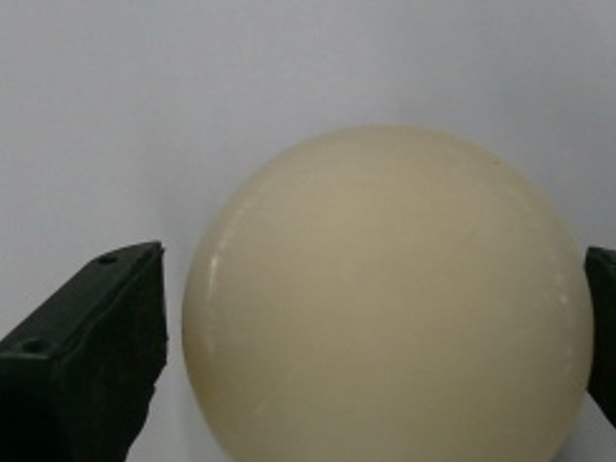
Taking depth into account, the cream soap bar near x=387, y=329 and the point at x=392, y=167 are 26 mm apart.
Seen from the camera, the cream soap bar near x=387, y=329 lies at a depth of 83 mm.
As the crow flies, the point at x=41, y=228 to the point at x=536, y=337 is 105 mm.
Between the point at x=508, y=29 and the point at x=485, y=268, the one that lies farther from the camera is the point at x=508, y=29.
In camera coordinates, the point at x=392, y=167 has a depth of 89 mm.
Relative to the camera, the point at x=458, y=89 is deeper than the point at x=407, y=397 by 41 mm.
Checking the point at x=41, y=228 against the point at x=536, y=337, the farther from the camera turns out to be the point at x=41, y=228.
